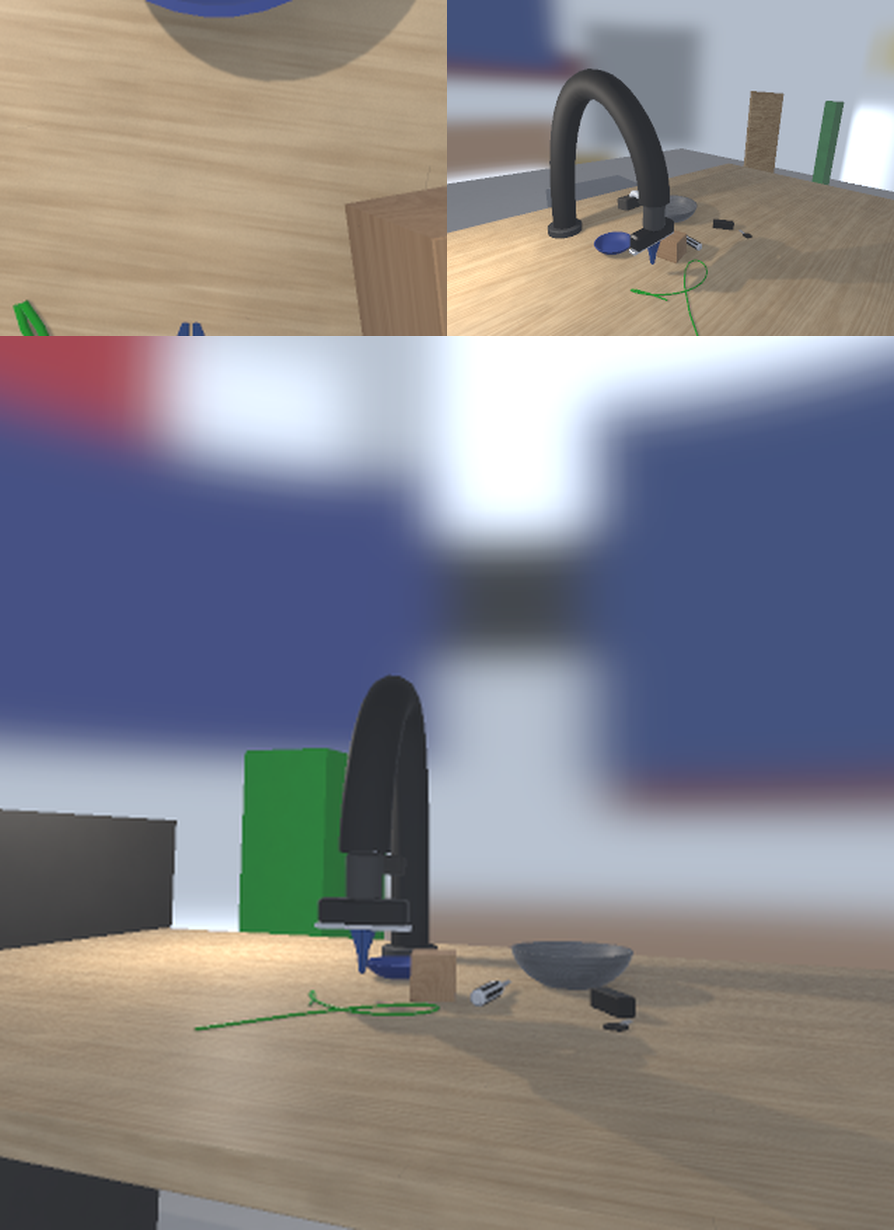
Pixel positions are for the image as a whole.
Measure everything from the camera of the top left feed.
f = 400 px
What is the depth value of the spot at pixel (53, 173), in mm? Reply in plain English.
The spot at pixel (53, 173) sits 134 millimetres from the camera.
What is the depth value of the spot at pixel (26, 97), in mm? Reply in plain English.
The spot at pixel (26, 97) sits 132 millimetres from the camera.
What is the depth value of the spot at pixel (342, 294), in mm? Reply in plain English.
The spot at pixel (342, 294) sits 144 millimetres from the camera.
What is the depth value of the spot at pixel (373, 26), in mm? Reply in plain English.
The spot at pixel (373, 26) sits 140 millimetres from the camera.
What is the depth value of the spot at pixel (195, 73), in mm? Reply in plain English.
The spot at pixel (195, 73) sits 136 millimetres from the camera.
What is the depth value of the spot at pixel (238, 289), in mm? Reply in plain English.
The spot at pixel (238, 289) sits 141 millimetres from the camera.
